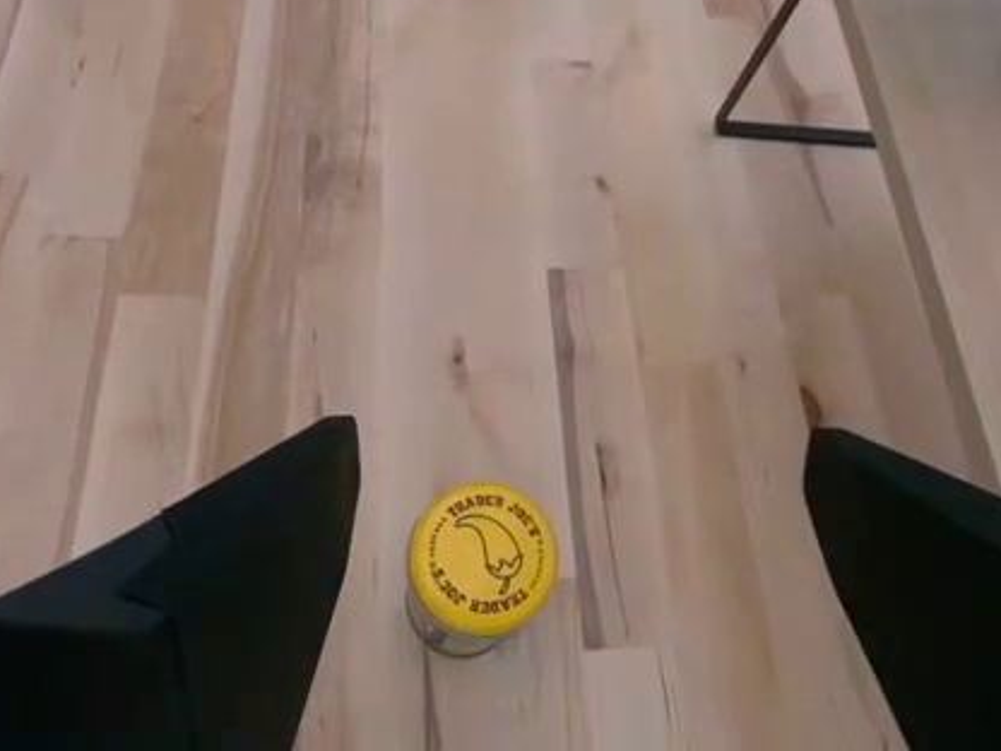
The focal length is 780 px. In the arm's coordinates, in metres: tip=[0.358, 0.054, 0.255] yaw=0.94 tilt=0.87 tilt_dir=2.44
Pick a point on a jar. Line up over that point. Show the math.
Jar: at (480, 559)
Where the gripper would land: (503, 623)
Gap right in the image ≈ -0.008 m
Gap up in the image ≈ 0.019 m
Image right, in the arm's axes = (cos(yaw), sin(yaw)) = (cos(0.94), sin(0.94)) = (0.590, 0.808)
Image up, in the arm's axes = (-sin(yaw), cos(yaw)) = (-0.808, 0.590)
Move = gap right × image right + gap up × image up = -0.008 × (0.590, 0.808) + 0.019 × (-0.808, 0.590) = (-0.020, 0.005) m
Target = tip + move = (0.358, 0.054) + (-0.020, 0.005) = (0.338, 0.059) m
Distance to move = √((-0.020)² + 0.005²) = 0.021 m
Lined up before moving (within 0.02 m)? 0.021 ≥ 0.02, so no
